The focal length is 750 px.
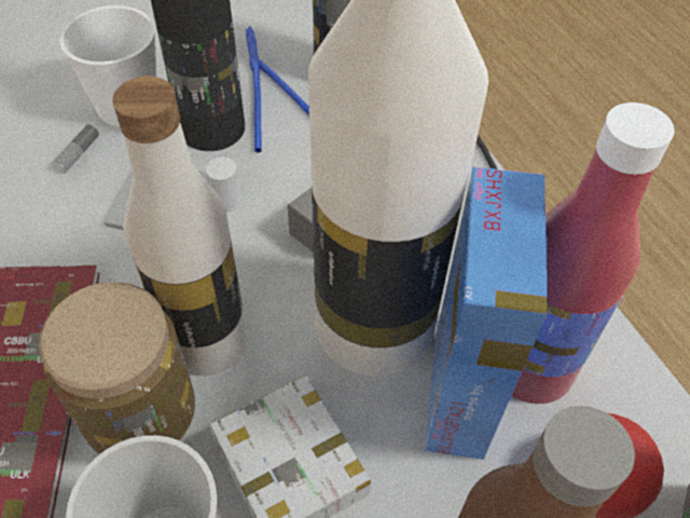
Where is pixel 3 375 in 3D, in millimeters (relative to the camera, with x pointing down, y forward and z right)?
(81, 513, -237)

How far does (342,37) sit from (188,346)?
0.800 ft

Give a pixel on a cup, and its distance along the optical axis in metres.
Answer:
[109, 43], 0.671 metres

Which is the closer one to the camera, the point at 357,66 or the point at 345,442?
the point at 357,66

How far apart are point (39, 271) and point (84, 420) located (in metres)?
0.175

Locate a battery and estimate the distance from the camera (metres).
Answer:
(76, 149), 0.641 metres

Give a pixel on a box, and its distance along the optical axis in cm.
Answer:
(290,455), 46.5 cm

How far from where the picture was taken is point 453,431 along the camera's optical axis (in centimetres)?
46.7

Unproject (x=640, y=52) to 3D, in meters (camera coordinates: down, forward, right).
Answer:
(-0.581, 2.142, 0.832)

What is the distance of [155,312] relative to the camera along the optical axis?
0.433 meters

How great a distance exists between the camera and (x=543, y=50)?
2143mm

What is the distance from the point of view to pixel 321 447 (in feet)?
1.538

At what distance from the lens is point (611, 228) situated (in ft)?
1.270

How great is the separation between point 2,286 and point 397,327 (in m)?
0.302

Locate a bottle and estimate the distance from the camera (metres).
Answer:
[593,249], 0.395 metres

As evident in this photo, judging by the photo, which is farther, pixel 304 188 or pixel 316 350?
pixel 304 188

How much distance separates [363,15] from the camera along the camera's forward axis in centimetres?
32.9

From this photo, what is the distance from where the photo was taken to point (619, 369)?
0.537 metres

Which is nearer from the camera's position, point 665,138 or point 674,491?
point 665,138

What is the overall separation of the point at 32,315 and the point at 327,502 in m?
0.259

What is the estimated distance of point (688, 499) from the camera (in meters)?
0.476
